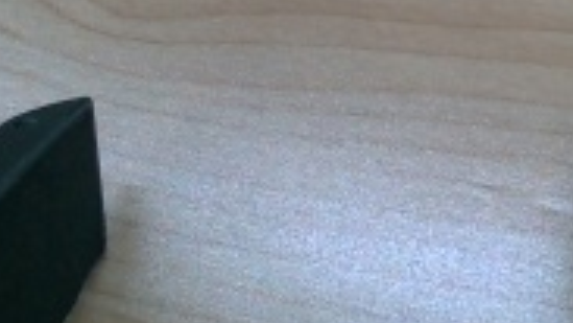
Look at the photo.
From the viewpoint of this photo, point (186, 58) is 4.6 in away.
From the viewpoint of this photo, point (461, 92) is 4.5 in away.
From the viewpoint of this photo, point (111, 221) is 4.2 in away.
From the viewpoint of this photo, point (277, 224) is 4.2 in away.
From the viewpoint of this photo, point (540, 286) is 4.0 in away.
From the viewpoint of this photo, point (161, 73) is 4.6 in away.
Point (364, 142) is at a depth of 4.4 in.
